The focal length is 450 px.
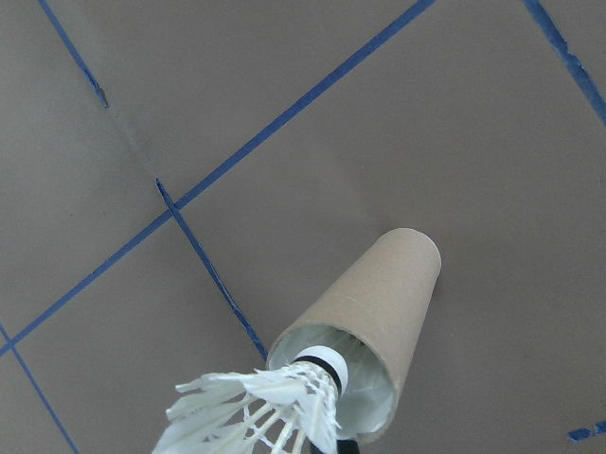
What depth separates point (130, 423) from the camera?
0.62m

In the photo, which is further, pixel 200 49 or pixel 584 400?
pixel 200 49

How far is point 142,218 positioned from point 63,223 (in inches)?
5.26

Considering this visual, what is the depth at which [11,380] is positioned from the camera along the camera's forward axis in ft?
2.31

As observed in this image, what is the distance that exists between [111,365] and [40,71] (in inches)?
15.42

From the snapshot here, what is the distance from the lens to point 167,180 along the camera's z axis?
1.666 ft

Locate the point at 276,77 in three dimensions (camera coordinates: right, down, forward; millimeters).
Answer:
(-25, -153, 433)

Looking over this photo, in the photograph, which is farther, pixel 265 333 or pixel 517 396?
pixel 265 333

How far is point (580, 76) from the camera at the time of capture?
340mm

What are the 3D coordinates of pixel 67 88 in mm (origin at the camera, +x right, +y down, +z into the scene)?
(-283, -176, 535)

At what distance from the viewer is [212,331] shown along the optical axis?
529 mm

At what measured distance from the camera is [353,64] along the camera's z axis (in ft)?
1.32

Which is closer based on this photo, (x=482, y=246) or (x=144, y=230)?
(x=482, y=246)

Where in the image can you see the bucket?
[378, 304]

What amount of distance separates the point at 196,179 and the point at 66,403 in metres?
0.43

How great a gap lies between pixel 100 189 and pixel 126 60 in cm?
15.9

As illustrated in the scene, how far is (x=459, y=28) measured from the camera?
0.36 metres

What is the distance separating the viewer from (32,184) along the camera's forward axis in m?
0.59

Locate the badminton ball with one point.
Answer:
(275, 412)
